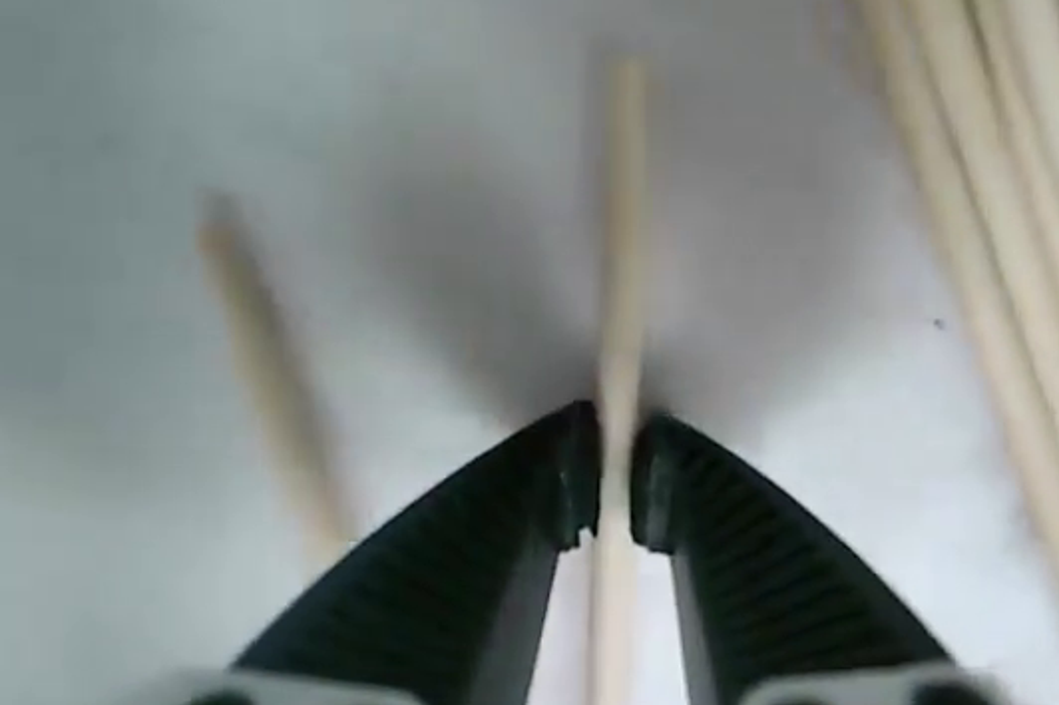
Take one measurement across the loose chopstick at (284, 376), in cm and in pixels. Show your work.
Actual size ~ 1.1 cm
Edge pixels: (246, 389), (307, 369)
Size in the image = sqrt((307 - 246)**2 + (389 - 369)**2) = 64 px
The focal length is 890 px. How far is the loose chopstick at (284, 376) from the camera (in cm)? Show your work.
Depth = focal length * actual size / size in the image = 890 * 1.1 / 64 = 15.3 cm
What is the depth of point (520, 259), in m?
0.141
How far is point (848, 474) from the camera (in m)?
0.152
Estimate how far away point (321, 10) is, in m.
0.128
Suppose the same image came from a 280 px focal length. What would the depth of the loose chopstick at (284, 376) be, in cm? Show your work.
Depth = focal length * actual size / size in the image = 280 * 1.1 / 64 = 4.8 cm
